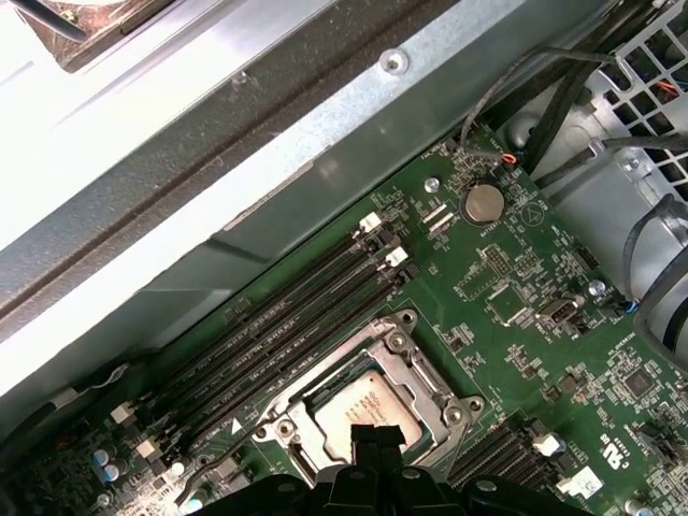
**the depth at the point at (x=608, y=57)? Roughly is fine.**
About 21 centimetres.

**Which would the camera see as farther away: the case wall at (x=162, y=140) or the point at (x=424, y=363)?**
The point at (x=424, y=363).

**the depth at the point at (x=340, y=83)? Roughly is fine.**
About 7 centimetres.

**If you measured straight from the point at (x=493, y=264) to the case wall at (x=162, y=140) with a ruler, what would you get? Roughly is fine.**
About 19 centimetres.

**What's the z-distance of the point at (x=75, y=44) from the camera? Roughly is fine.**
About 24 centimetres.

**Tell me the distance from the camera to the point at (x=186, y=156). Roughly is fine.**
About 7 centimetres.

